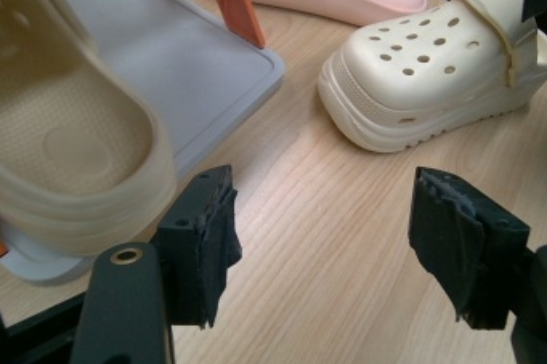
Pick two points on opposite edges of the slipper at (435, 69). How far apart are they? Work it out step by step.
Real size ≈ 16.4 cm
Edge pixels: (328, 108), (541, 32)
Size in pixels = √((541 - 328)² + (108 - 32)²) = 226 px
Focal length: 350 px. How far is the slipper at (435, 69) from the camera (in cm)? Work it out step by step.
Distance = focal length · real size / size in pixels = 350 · 16.4 / 226 = 25.4 cm
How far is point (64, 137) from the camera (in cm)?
18.4
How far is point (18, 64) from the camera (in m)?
0.202
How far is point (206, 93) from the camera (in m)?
0.265
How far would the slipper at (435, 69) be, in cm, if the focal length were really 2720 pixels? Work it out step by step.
Distance = focal length · real size / size in pixels = 2720 · 16.4 / 226 = 197.4 cm
